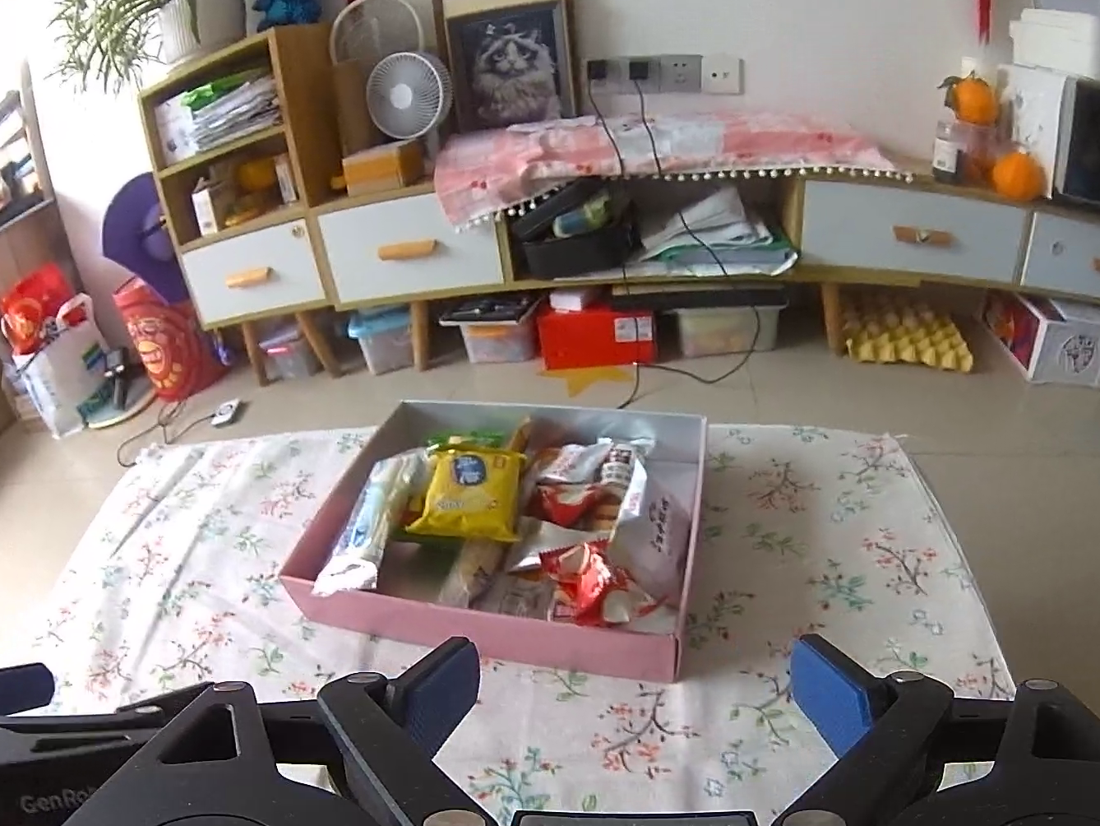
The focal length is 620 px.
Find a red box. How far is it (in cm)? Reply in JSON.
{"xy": [595, 336], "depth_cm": 114.1}
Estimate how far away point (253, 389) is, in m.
1.250
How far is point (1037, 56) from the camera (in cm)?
77.0
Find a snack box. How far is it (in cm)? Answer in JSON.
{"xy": [399, 611], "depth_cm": 32.5}
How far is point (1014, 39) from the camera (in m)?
0.821
